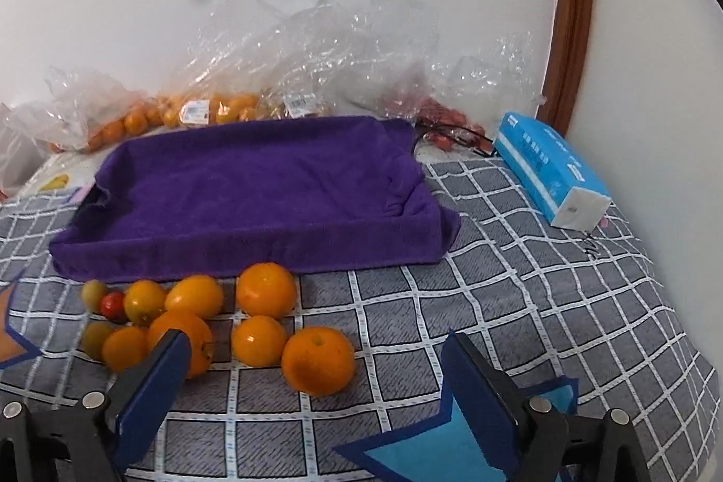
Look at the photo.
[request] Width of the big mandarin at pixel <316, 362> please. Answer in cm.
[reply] 4.1cm.
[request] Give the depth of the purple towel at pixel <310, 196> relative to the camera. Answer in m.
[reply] 0.306m.
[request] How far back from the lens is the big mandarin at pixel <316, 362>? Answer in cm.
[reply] 16.4cm.
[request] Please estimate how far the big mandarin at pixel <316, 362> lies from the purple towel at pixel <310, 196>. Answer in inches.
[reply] 7.1in.
